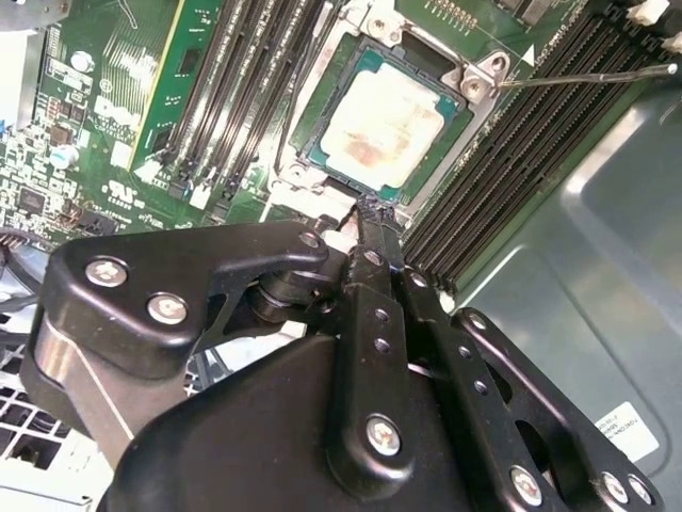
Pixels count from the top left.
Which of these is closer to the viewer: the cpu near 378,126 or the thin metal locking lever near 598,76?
thin metal locking lever
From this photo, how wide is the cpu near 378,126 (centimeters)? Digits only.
4.3
